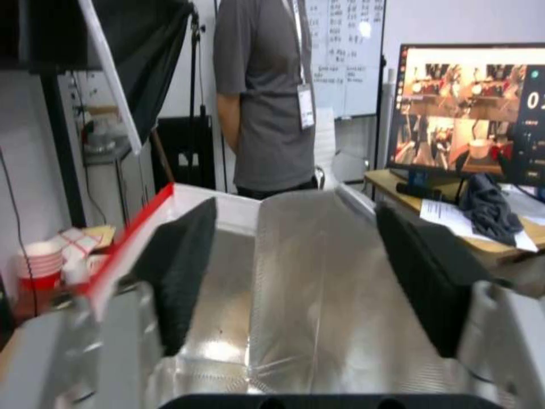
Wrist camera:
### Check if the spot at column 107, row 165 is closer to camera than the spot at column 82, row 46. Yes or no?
no

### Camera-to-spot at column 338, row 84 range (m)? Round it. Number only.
2.6

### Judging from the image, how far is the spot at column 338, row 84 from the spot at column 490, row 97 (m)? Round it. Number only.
1.7

